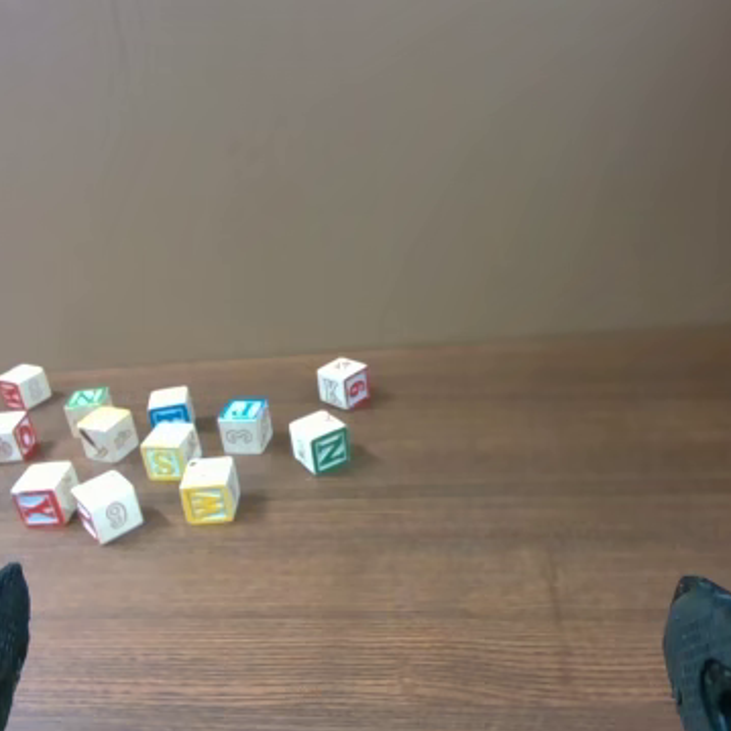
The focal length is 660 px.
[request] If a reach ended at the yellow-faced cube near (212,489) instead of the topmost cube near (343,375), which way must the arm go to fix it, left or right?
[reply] Right
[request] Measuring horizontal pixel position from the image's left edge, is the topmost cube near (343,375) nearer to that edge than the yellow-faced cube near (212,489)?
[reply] No
